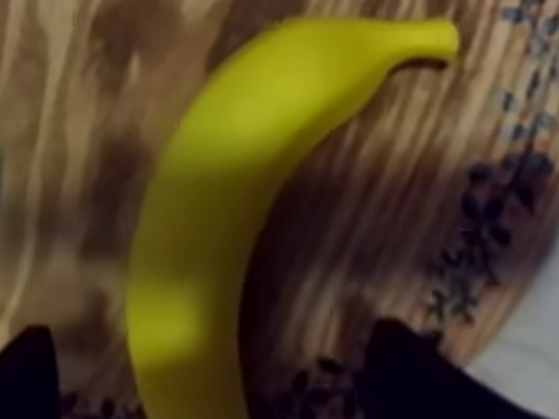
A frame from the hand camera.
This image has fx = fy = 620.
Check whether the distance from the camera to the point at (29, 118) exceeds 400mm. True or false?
false
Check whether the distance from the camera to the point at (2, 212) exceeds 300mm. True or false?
false
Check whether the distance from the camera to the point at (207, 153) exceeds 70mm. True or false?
true
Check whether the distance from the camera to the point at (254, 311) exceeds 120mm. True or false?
true
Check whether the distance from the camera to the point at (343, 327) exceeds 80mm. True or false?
true
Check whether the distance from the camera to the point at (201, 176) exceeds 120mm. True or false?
true
